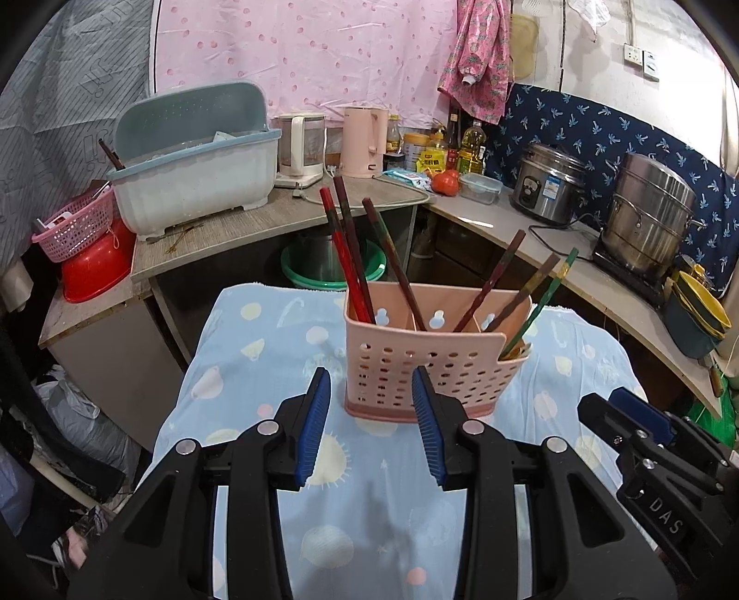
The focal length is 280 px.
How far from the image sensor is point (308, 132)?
0.698 meters

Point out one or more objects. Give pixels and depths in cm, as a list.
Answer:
- dish-drainer bin (194, 166): 44.7 cm
- wooden counter (259, 226): 54.5 cm

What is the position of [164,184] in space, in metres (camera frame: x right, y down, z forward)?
(-0.412, -0.231, 0.423)

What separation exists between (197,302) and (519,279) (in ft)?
3.279

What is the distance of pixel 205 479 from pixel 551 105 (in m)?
1.371

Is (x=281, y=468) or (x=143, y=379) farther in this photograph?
(x=143, y=379)

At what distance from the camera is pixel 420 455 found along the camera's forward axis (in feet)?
0.896

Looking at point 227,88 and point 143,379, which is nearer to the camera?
point 227,88

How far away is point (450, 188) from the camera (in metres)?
0.883

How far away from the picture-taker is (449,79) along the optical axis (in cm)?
86.2

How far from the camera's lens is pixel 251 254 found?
2.951 ft

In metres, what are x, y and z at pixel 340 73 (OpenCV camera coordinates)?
(-0.101, -0.768, 0.736)

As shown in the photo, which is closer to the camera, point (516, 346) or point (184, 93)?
point (516, 346)

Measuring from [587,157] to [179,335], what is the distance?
4.868 ft

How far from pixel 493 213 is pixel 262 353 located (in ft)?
2.595

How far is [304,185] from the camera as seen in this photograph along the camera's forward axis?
0.736 meters

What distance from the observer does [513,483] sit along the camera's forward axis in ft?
0.170

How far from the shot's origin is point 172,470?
0.052 m
